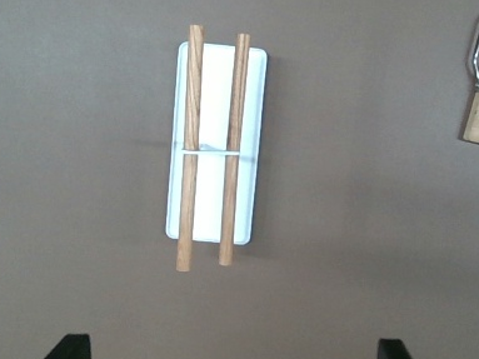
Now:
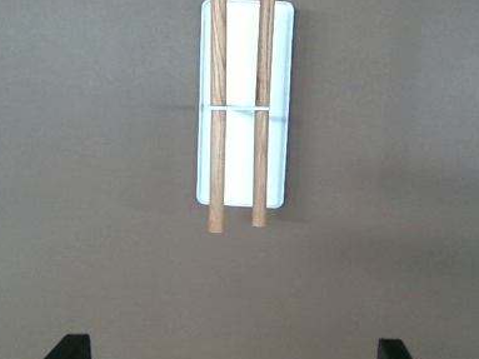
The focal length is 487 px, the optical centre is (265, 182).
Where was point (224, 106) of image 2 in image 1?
[196, 151]
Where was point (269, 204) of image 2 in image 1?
[236, 241]
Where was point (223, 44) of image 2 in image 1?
[197, 92]
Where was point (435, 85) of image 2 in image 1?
[397, 134]
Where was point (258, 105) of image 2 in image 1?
[229, 150]
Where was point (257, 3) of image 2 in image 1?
[231, 49]
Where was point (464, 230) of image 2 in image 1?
[421, 271]
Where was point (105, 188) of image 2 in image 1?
[75, 219]
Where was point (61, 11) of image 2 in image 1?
[40, 45]
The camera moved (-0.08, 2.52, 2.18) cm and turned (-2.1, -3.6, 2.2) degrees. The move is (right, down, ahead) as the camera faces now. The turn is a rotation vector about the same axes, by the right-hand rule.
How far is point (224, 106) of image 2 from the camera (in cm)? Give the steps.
Same point in image 1: (196, 151)
Lens distortion: small
Without the rotation = (196, 151) rotated by (2.1, 3.6, -2.2) degrees = (225, 135)
Shift in y = 135 - 106 = 29 px
Pixels from centre = 135 - 182 = -47 px
Depth = (focal length × move down - pixels from centre × move ahead) / shift = (487 × 2.52 - (-47) × 2.18) / 29 = (1227.24 - (-102.46)) / 29 = 1329.7 / 29 = 45.9 cm
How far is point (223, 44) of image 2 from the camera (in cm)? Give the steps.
Same point in image 1: (197, 92)
Lens distortion: small
Without the rotation = (197, 92) rotated by (2.1, 3.6, -2.2) degrees = (224, 76)
Shift in y = 76 - 44 = 32 px
Pixels from centre = 76 - 182 = -106 px
Depth = (focal length × move down - pixels from centre × move ahead) / shift = (487 × 2.52 - (-106) × 2.18) / 32 = (1227.24 - (-231.08)) / 32 = 1458.32 / 32 = 45.6 cm
